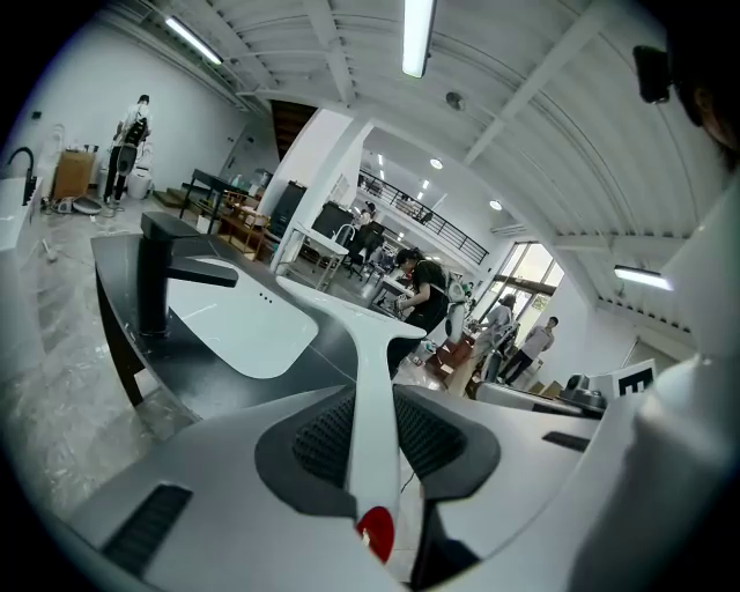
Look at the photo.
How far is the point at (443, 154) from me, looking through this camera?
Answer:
1.81 meters
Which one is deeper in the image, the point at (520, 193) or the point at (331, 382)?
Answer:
The point at (520, 193)
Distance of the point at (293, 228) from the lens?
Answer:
1.96 meters
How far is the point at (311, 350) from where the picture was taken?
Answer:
0.38 meters
